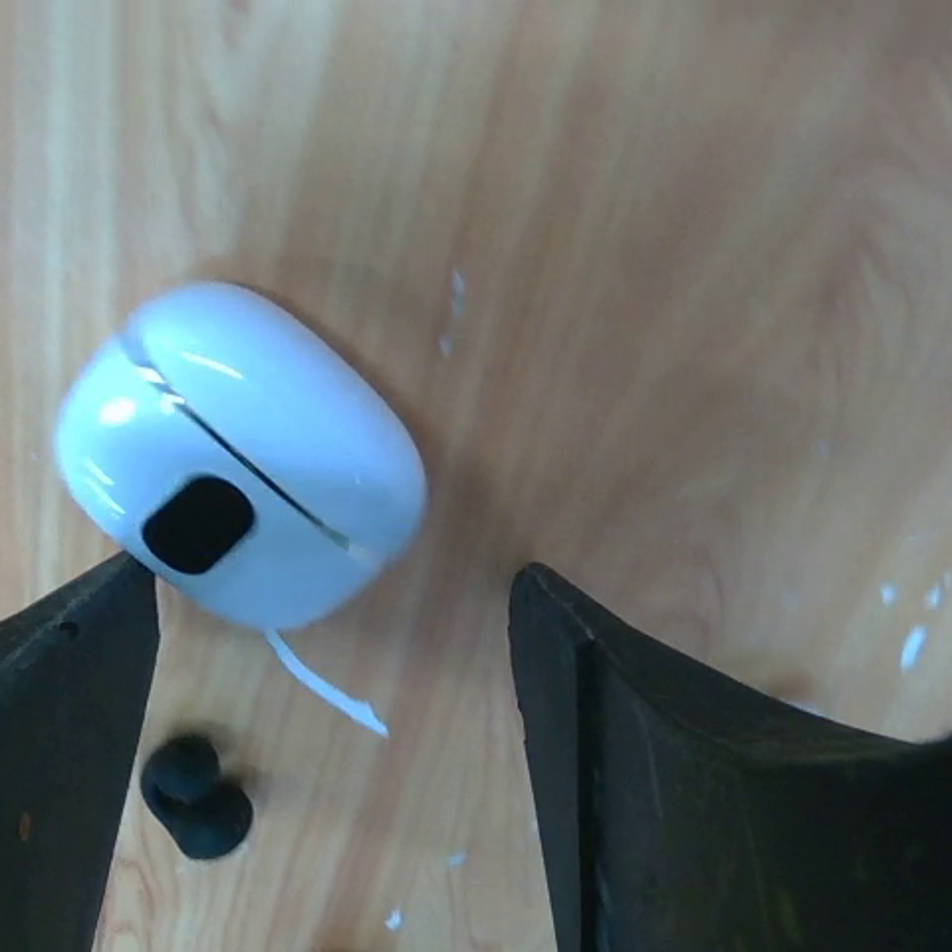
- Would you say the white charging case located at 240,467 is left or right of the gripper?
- left
